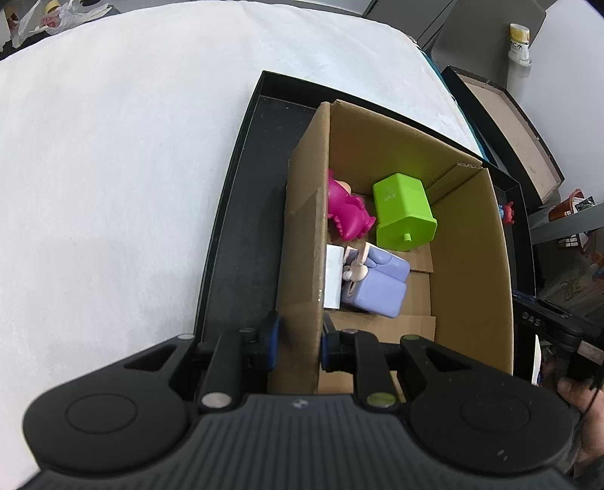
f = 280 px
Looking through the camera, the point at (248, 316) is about 211 mm away.
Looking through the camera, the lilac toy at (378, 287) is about 192 mm away.
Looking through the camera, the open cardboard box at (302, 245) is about 149 mm away.
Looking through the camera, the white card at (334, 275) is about 199 mm away.
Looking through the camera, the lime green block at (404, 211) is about 210 mm away.
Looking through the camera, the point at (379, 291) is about 191 mm away.
